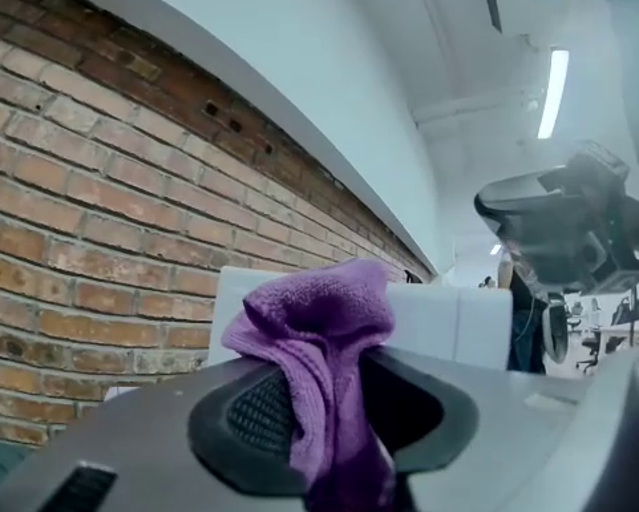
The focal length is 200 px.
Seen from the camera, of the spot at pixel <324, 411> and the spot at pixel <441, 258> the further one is the spot at pixel <441, 258>.
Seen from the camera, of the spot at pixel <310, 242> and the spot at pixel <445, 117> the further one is the spot at pixel <445, 117>.
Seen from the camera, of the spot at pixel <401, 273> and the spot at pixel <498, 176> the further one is the spot at pixel <498, 176>.
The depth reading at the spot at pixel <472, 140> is 2.07 meters.
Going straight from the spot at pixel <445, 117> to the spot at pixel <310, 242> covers 2.13 meters.
